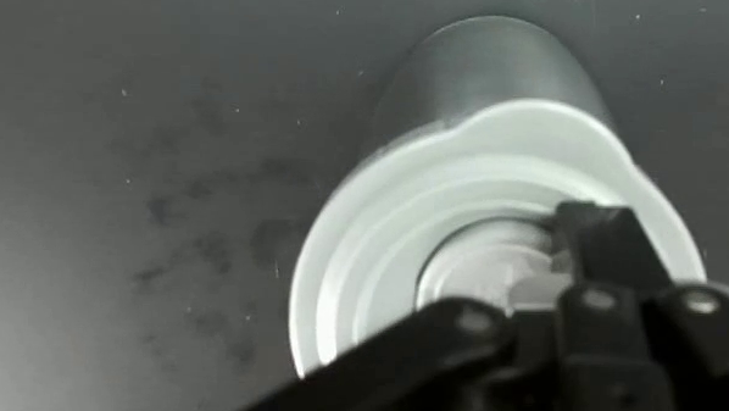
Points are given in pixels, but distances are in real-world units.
how far is it the spot at pixel (x=685, y=292) to the spot at pixel (x=174, y=203) Somewhere around 34.2 centimeters.
What's the length of the vector from the spot at pixel (x=505, y=138) to the spot at pixel (x=440, y=45)? Straight line: 20.7 centimeters.
Compare the depth of the spot at pixel (x=505, y=138) and the spot at pixel (x=157, y=31). Which is farther? My answer is the spot at pixel (x=157, y=31).
is the spot at pixel (x=533, y=344) more distant from the lens than the spot at pixel (x=174, y=203)
(yes/no) No
Which one is deeper in the image, the spot at pixel (x=440, y=45) or the spot at pixel (x=685, y=292)? Farther: the spot at pixel (x=440, y=45)
